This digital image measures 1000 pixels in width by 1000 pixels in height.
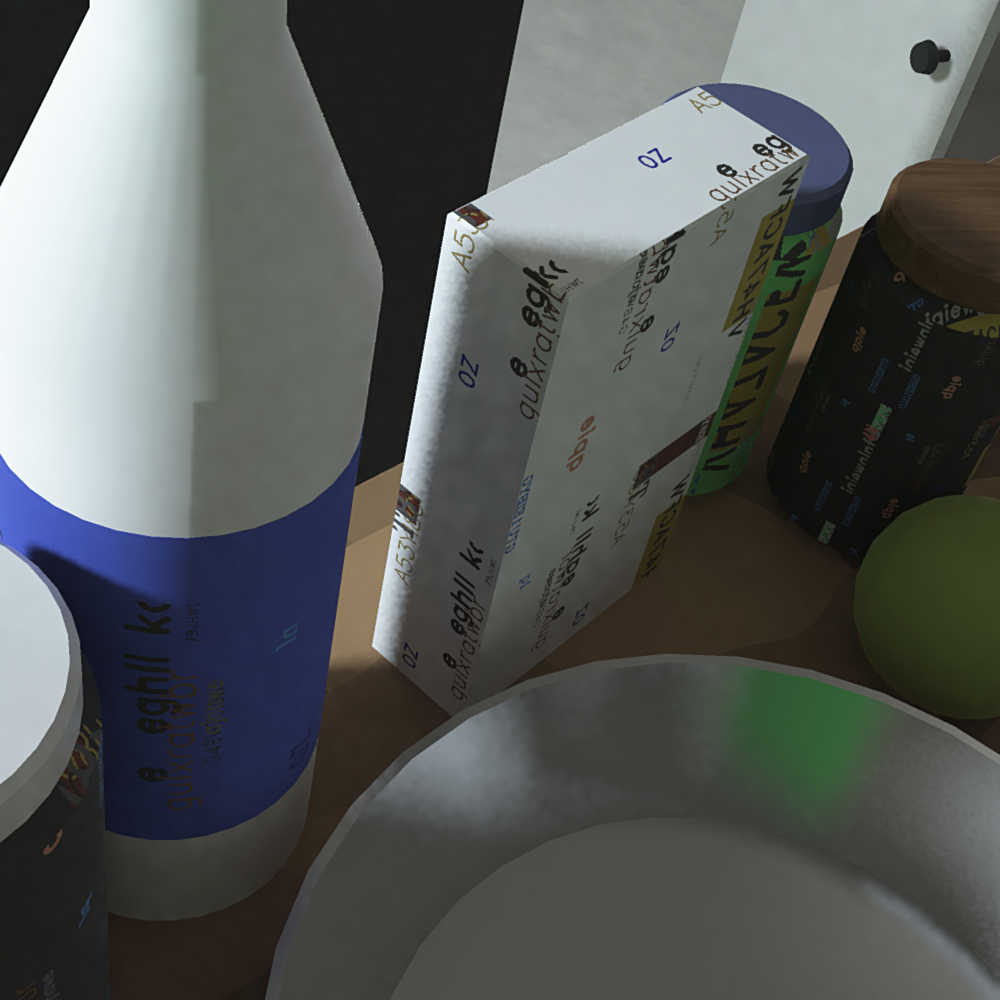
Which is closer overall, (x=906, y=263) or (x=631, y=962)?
(x=631, y=962)

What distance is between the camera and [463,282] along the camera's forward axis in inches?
14.45

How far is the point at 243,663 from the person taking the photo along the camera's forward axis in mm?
334

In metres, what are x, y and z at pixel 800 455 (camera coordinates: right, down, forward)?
(0.100, -0.015, 0.522)

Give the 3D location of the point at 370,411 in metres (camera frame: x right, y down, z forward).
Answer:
(-0.093, -0.064, 1.131)

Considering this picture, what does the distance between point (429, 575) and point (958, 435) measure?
0.576 ft

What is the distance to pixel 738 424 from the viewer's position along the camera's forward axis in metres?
0.516

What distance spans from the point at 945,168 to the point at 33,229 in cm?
30.7

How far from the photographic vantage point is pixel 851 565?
1.753ft

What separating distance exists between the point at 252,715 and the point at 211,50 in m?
0.158

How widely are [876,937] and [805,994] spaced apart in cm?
2.9

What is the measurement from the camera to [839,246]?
661 mm

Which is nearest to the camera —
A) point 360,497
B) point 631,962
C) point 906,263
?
point 631,962

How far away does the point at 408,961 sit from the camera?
1.325 ft

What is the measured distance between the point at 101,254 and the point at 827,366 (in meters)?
0.292

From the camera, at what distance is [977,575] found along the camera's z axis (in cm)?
45.5

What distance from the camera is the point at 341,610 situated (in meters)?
0.485

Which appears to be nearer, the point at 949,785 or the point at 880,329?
the point at 949,785

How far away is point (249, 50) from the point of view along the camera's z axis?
25.2 centimetres

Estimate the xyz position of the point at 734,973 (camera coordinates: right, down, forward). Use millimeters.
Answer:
(62, 126, 418)

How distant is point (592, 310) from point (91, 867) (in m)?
0.161

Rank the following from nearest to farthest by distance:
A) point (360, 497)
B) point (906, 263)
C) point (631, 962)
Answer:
point (631, 962) → point (906, 263) → point (360, 497)
